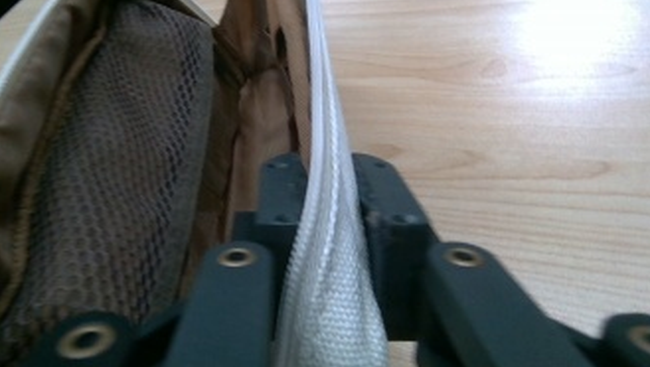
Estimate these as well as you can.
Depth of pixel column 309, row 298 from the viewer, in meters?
approximately 0.071 meters

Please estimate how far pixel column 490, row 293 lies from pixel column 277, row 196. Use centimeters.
approximately 4.2 centimeters

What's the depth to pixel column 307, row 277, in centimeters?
approximately 7.3 centimeters

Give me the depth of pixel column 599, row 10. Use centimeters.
approximately 23.3 centimeters

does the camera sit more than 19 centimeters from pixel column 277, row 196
no

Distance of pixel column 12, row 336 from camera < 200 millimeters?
yes

